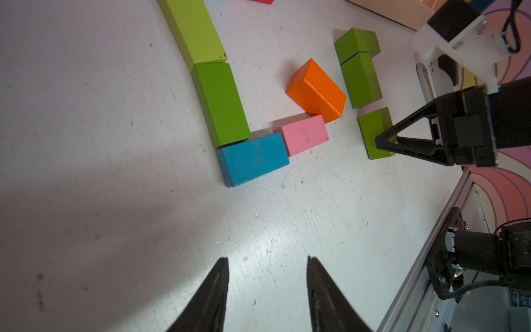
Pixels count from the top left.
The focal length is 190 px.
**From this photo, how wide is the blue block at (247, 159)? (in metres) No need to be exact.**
0.03

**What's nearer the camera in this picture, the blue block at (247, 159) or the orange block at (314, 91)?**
blue block

